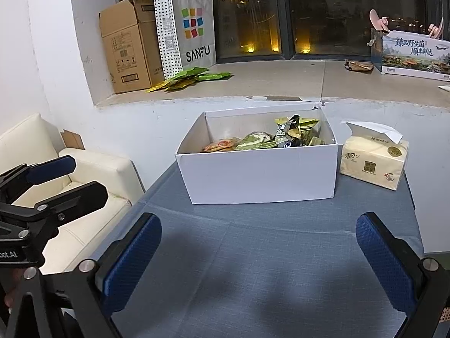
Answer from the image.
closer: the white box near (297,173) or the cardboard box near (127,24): white box
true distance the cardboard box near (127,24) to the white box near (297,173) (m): 0.850
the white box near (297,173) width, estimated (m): 0.280
